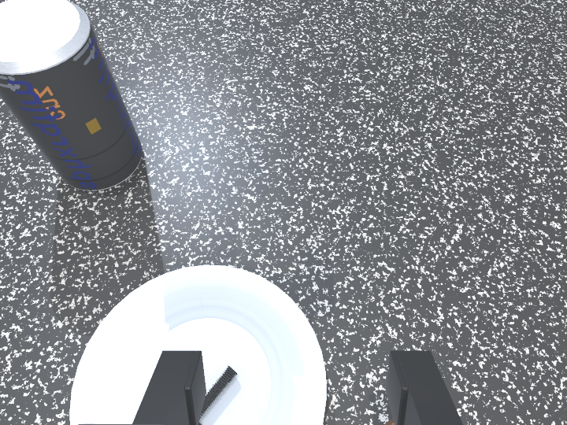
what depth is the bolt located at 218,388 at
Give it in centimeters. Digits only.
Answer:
24.4
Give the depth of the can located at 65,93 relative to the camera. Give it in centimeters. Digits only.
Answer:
24.2
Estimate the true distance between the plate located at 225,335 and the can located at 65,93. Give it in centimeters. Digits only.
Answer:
17.4
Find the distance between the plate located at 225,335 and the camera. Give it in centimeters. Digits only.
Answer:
26.9
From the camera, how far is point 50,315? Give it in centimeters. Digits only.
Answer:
27.7
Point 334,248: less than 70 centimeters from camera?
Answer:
yes
